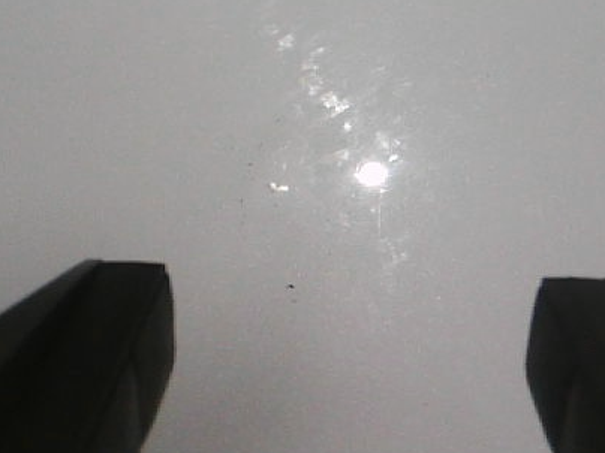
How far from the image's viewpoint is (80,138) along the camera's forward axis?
397mm

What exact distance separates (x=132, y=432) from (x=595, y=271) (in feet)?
0.872

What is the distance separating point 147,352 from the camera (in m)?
0.101

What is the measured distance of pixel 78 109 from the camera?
0.406 meters

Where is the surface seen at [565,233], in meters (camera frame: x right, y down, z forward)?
(0.118, 0.004, 0.326)

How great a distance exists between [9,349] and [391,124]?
29.9 cm

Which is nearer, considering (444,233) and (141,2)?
(444,233)

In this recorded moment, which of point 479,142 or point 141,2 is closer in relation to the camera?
point 479,142

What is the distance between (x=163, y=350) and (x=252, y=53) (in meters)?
0.315

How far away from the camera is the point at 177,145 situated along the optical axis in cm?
38.4

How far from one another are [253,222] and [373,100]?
0.089 meters

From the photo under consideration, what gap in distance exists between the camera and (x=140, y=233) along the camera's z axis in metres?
0.363

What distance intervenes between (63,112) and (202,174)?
0.093 meters

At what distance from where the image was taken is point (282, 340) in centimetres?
32.8

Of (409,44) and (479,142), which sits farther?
(409,44)

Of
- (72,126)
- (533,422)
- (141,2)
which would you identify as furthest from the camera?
(141,2)

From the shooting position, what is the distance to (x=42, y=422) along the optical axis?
0.083m

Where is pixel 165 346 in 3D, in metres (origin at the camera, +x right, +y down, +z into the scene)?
(-0.020, 0.017, 0.112)

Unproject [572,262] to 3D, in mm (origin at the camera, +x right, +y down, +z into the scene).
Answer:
(119, 16, 320)

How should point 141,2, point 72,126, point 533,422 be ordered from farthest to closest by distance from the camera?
point 141,2
point 72,126
point 533,422

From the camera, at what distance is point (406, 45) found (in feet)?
1.277

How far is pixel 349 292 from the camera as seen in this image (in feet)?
1.089

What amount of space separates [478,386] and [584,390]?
0.225 metres
